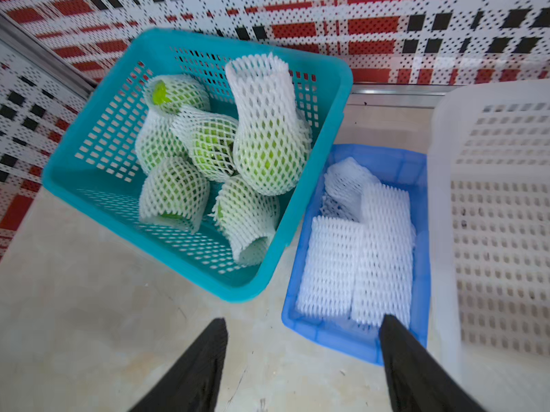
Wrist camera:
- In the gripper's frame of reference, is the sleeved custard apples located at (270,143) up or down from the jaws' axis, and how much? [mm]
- It's 39 mm up in the gripper's frame.
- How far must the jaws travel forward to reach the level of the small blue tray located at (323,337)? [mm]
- About 81 mm.
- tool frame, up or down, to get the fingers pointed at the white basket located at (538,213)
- For pointing at the white basket located at (538,213), the required vertical shift in the gripper's own frame is down.
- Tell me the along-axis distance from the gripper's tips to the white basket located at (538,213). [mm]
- Something like 170 mm.
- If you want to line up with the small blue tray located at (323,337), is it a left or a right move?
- Right!
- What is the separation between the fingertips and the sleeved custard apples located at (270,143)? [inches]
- Distance is 6.2 in.
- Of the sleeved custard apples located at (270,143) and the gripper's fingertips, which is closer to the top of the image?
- The sleeved custard apples located at (270,143) is closer to the top edge than the gripper's fingertips.
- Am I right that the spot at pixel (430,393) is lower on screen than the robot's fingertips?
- Yes.
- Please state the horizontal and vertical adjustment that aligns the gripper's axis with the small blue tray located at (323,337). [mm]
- The gripper should go 22 mm to the right and 118 mm down.
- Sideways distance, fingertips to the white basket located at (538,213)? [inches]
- I'd say 10.7 in to the right.
